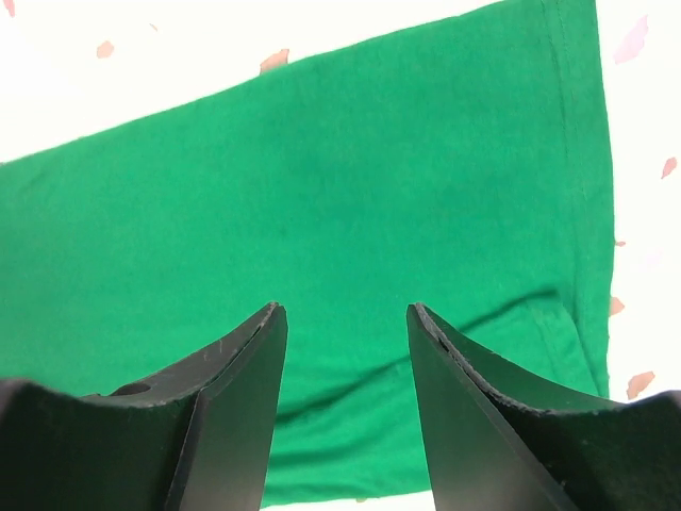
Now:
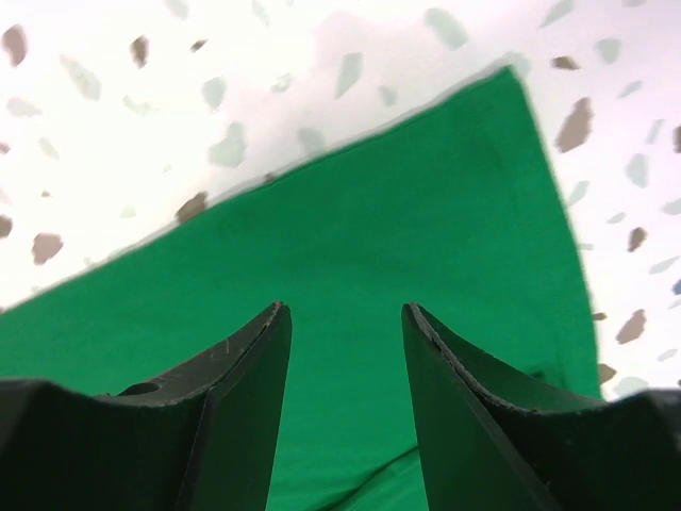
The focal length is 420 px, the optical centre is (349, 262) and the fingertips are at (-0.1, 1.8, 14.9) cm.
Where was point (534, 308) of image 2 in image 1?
[562, 217]
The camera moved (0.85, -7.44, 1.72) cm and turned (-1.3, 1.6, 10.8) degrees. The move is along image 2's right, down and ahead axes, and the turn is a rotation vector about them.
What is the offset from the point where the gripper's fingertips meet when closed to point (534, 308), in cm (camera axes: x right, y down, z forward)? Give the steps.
In image 1: (562, 217)
Lens distortion: small
Without the rotation = (562, 217) rotated by (1.3, -1.6, -10.8) degrees = (535, 170)
Parallax in y = 170 - 308 = -138 px
Pixels from centre = 170 - 262 = -92 px
Depth = (focal length * move down - pixels from centre * move ahead) / parallax = (420 * (-7.44) - (-92) * 1.72) / (-138) = (-3124.8 - (-158.24)) / (-138) = -2966.56 / (-138) = 21.5 cm
Right of the camera = (x - centre x) * depth / focal length = (534 - 349) * 21.5 / 420 = 9.5 cm
Down from the camera = (y - centre y) * depth / focal length = (308 - 262) * 21.5 / 420 = 2.4 cm
Offset = (right, down, depth) - fingertips = (9.5, 2.4, 21.5) - (-0.1, 1.8, 14.9) = (9.6, 0.6, 6.6) cm
Is that point where the fingertips would close? no
